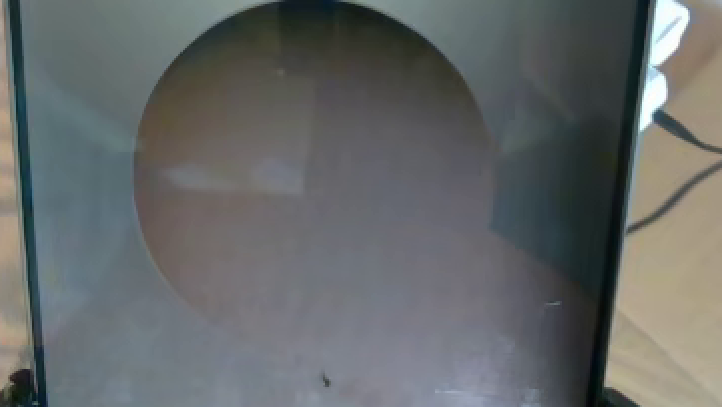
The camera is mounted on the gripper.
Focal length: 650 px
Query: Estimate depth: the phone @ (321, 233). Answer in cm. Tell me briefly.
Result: In camera coordinates, the phone @ (321, 233) has a depth of 8.6 centimeters.
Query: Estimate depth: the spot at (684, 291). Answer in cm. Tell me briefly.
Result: In camera coordinates, the spot at (684, 291) has a depth of 91.8 centimeters.
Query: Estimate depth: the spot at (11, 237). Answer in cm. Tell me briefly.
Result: In camera coordinates, the spot at (11, 237) has a depth of 21.9 centimeters.
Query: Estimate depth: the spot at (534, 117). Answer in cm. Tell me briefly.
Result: In camera coordinates, the spot at (534, 117) has a depth of 8.2 centimeters.
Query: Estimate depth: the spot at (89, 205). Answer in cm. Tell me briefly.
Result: In camera coordinates, the spot at (89, 205) has a depth of 8.3 centimeters.
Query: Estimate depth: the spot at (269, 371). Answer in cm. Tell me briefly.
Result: In camera coordinates, the spot at (269, 371) has a depth of 9.1 centimeters.
